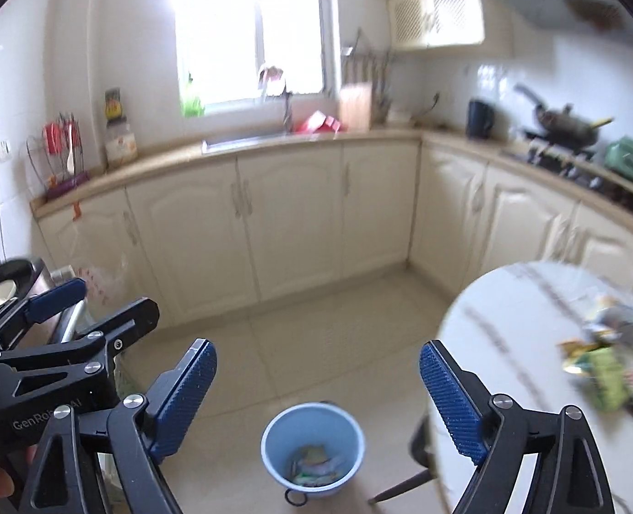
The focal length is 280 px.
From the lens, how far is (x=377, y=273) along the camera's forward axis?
4.931ft

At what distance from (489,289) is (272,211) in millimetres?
885

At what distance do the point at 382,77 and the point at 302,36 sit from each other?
57.6cm

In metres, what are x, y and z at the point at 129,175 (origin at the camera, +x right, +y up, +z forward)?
(-0.640, 0.286, 0.789)

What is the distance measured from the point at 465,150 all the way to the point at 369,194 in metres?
0.47

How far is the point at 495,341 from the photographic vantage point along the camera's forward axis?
0.25m

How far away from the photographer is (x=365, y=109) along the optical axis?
1.20m

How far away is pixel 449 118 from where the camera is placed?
61.30 inches

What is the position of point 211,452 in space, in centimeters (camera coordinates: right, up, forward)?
(-34.7, -63.9, 71.7)

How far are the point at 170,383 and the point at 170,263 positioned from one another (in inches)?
42.00

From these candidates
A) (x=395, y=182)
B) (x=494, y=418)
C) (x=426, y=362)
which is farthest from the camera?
(x=395, y=182)

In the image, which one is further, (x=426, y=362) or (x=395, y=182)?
(x=395, y=182)

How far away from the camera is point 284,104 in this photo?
1376mm

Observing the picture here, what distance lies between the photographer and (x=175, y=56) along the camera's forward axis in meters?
1.05

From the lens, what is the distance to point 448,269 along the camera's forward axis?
125.2 centimetres

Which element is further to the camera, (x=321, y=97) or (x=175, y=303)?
(x=321, y=97)

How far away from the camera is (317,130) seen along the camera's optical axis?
3.990ft
